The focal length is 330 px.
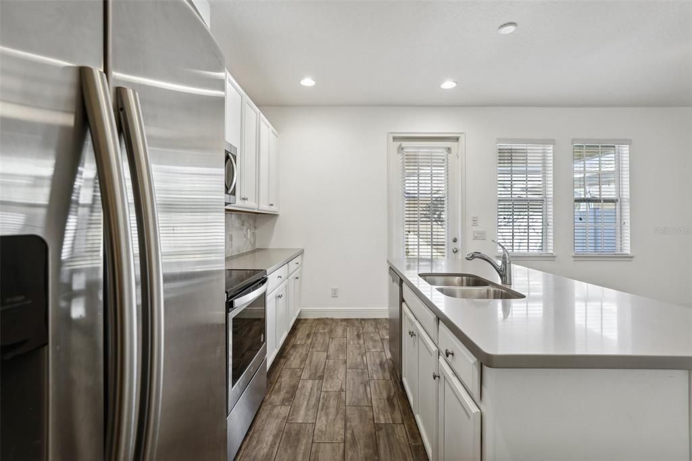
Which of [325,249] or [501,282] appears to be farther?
[325,249]

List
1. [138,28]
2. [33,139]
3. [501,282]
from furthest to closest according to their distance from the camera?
[501,282] > [138,28] > [33,139]

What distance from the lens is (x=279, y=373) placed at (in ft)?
8.38

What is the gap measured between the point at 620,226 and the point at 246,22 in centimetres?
493

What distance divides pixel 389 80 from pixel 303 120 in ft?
4.09

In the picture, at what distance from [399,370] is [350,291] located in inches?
74.6

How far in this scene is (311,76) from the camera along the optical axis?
3.37m

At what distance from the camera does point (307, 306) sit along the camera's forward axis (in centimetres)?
416

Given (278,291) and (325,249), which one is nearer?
(278,291)

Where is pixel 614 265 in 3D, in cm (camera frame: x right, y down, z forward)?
(349, 45, 426)

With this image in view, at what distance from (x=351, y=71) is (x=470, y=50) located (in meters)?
1.11

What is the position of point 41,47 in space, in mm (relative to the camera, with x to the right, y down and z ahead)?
(-363, -218, 390)

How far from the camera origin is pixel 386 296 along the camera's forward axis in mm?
4195

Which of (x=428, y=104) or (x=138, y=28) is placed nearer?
(x=138, y=28)

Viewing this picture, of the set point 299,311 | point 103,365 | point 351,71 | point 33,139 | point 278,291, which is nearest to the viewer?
point 33,139

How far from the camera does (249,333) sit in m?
1.79

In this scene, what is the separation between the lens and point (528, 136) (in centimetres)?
422

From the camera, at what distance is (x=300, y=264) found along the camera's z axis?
157 inches

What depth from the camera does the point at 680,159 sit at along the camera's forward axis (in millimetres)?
4250

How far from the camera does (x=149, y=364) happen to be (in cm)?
50

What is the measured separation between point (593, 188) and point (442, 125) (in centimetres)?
214

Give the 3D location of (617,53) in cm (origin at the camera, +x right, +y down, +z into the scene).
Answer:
(244, -159, 295)

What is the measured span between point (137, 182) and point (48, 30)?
204mm
